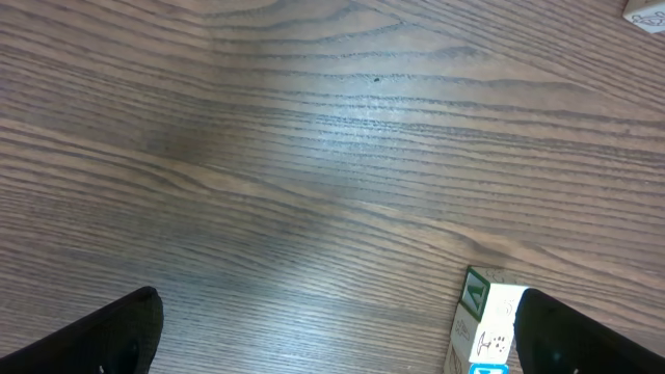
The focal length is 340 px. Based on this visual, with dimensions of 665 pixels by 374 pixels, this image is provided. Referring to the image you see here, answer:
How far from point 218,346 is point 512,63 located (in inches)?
11.20

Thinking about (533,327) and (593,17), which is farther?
(593,17)

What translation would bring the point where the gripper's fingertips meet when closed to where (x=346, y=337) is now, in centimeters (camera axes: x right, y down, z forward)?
(1.0, 7.8, 15.6)

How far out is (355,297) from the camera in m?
0.246

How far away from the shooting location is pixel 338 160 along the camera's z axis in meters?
0.225

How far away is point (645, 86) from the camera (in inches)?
9.81

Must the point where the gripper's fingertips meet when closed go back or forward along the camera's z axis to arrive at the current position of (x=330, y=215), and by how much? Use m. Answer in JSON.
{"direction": "forward", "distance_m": 0.136}

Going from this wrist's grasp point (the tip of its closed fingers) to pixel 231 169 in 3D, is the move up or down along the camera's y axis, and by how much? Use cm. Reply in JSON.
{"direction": "up", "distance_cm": 4.5}

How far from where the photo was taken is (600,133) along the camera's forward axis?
0.823ft

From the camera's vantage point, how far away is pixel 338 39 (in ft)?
0.691

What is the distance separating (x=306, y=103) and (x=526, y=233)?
0.630 ft

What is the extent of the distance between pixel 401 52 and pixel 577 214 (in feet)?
0.613

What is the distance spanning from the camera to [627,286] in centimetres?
28.2

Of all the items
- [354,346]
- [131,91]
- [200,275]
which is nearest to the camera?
[131,91]

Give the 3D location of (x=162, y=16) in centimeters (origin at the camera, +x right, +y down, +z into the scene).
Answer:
(-9.9, -10.0, 19.4)

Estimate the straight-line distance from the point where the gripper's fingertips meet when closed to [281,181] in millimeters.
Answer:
137

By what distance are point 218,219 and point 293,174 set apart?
57 millimetres

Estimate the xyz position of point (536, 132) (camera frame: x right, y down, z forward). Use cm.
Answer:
(14.7, -4.0, 24.3)

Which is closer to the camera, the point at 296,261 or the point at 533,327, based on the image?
the point at 533,327

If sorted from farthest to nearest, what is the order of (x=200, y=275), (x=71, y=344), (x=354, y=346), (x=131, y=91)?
1. (x=354, y=346)
2. (x=200, y=275)
3. (x=131, y=91)
4. (x=71, y=344)

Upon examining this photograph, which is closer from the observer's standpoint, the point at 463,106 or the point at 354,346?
the point at 463,106

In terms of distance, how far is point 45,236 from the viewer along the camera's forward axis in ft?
0.677

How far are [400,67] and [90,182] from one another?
207 millimetres

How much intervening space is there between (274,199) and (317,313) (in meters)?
0.089

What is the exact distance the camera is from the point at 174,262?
221 millimetres

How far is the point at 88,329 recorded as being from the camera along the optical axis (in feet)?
0.232

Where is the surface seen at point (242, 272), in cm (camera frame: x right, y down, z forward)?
(-6.2, 5.8, 23.0)
